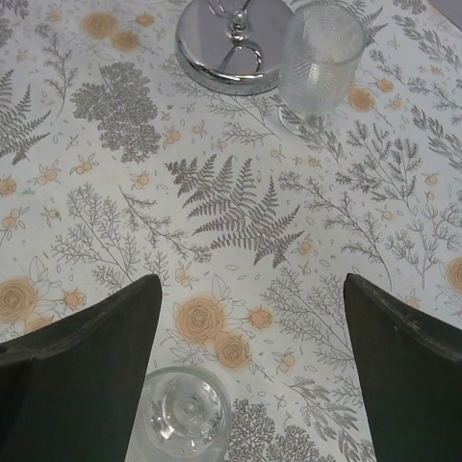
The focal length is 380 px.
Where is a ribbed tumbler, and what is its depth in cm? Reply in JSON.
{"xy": [320, 58], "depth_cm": 33.3}
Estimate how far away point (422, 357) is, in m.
0.08
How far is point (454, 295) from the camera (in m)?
0.37
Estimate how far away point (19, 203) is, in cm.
37.1
